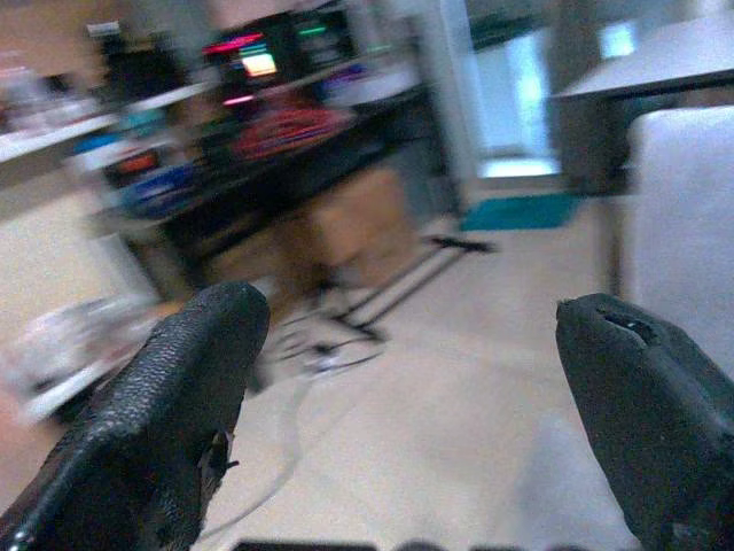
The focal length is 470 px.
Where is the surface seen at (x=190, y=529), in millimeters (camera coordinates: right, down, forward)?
(-27, 38, 69)

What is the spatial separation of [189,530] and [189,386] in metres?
0.02

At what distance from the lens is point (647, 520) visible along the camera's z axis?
71mm

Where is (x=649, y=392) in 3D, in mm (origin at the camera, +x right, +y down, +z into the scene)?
(42, 18, 71)

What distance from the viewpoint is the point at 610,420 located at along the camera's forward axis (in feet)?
0.27

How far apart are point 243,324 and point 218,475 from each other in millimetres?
26

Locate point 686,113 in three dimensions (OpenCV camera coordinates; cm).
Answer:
(26.7, -14.0, 39.7)

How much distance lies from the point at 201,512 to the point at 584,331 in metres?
0.07

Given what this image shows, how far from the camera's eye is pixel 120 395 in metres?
0.06

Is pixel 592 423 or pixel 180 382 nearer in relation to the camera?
pixel 180 382

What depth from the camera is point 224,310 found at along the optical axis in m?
0.08

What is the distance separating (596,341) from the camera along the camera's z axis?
0.08m

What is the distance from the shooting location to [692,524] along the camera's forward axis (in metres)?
0.06

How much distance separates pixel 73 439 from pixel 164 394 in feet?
0.04

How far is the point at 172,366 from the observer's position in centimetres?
6.5

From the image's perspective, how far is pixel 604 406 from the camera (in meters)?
0.08

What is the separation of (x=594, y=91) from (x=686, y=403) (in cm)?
105.7

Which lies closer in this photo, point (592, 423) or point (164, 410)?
point (164, 410)

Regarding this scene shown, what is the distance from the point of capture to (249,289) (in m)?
0.10
